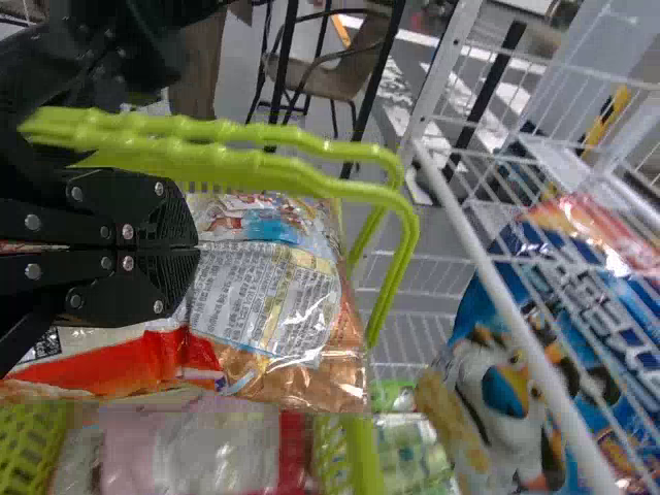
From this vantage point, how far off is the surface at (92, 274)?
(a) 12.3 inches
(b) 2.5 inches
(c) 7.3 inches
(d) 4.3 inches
(d) 4.3 inches
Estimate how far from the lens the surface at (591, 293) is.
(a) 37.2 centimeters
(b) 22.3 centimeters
(a) 37.2 centimeters
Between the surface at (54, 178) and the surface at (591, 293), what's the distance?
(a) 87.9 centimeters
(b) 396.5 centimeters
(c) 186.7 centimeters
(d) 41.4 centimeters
(d) 41.4 centimeters
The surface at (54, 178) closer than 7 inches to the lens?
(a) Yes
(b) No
(a) Yes
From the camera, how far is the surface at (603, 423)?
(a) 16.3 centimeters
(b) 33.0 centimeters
(b) 33.0 centimeters
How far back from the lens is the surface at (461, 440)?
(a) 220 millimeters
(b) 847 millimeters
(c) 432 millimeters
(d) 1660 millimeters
(c) 432 millimeters
